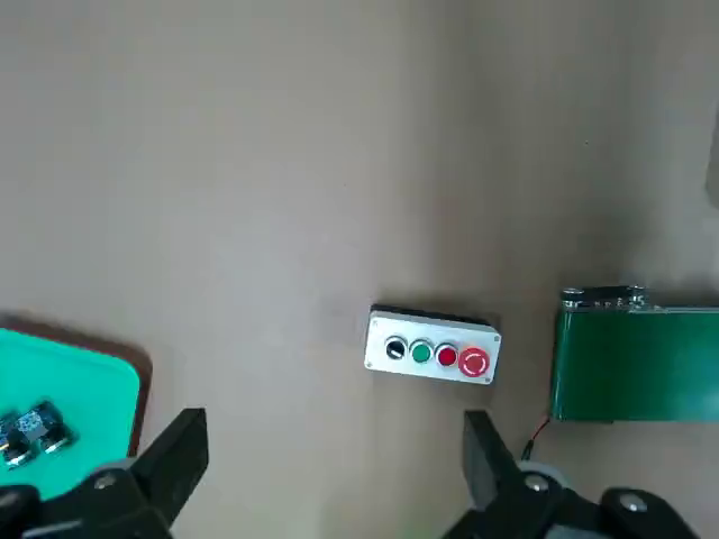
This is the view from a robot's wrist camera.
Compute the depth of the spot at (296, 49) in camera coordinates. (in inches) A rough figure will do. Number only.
22
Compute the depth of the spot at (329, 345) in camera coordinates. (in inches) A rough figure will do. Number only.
25
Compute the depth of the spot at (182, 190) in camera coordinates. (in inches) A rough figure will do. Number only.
23
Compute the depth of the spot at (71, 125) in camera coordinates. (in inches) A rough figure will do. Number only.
23
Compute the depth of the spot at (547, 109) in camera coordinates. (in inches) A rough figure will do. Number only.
22
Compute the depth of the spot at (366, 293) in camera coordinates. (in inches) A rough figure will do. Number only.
24
